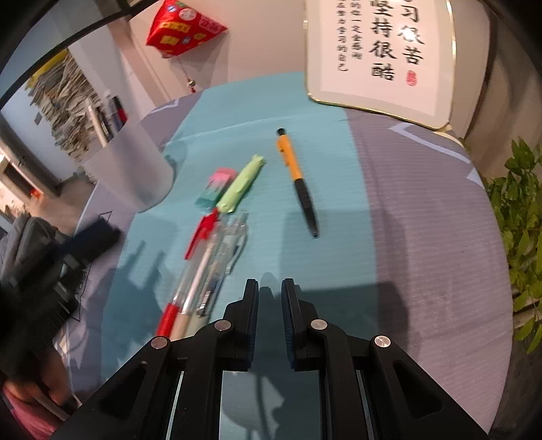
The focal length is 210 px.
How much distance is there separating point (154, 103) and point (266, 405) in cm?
79.9

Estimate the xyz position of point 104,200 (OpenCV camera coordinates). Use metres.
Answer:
(-0.266, -0.050, 0.256)

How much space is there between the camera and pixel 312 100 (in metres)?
0.241

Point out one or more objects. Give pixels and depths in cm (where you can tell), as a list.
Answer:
- pink-and-teal eraser [216,188]: 18.5 cm
- framed calligraphy board [382,54]
- green plant [522,216]
- frosted cup [132,166]: 16.4 cm
- green highlighter [240,184]: 18.0 cm
- orange-and-black pencil [296,180]: 17.2 cm

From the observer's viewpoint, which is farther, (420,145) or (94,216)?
(94,216)

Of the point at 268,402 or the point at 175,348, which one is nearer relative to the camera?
the point at 175,348

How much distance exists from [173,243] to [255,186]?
9.4cm

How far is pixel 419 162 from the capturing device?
161 mm

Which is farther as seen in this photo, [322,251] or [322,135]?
[322,135]

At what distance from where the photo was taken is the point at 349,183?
16.8cm

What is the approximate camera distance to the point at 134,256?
7.33 inches

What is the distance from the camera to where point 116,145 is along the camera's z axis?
0.456ft

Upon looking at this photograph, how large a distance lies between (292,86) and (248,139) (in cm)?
14.7

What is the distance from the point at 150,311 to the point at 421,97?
1.199 ft

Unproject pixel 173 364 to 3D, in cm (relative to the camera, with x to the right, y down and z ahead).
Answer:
(-3.7, 5.1, 6.2)

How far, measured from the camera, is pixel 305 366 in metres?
0.066

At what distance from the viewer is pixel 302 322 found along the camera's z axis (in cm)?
7.9

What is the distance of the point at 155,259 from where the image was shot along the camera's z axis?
17.7 centimetres
